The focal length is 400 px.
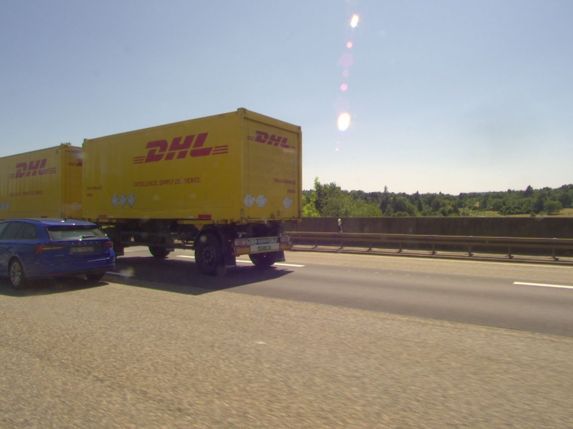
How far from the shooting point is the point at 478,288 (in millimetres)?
8210

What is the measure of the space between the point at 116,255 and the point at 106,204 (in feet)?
15.9

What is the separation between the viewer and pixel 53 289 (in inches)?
341

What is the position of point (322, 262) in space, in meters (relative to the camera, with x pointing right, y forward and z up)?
(1.23, 13.29, -1.54)

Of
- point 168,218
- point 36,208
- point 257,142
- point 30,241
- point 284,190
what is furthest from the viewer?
point 36,208

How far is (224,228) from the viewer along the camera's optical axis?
34.2 ft

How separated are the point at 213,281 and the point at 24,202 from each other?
1190cm

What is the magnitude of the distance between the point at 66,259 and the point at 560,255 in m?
14.4

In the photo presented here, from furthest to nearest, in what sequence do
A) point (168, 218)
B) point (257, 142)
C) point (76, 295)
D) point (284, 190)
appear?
point (168, 218), point (284, 190), point (257, 142), point (76, 295)

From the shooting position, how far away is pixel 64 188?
50.0 ft

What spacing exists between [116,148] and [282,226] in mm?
6000

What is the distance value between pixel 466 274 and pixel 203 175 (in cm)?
738

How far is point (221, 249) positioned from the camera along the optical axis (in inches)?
402

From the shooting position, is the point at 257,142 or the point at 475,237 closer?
the point at 257,142

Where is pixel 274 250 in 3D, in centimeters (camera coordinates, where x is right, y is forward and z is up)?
(-30, 1101, -96)

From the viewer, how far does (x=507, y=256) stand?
12964 millimetres

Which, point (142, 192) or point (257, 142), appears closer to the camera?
point (257, 142)

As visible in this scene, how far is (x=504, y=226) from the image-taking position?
13.8 m

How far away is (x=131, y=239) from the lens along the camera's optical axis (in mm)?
13763

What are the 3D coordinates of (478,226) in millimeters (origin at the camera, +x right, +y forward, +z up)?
(7277, 14359, -428)

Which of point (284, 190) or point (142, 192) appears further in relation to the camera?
point (142, 192)

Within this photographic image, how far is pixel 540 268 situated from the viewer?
11.0m

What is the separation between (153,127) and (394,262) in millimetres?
8403
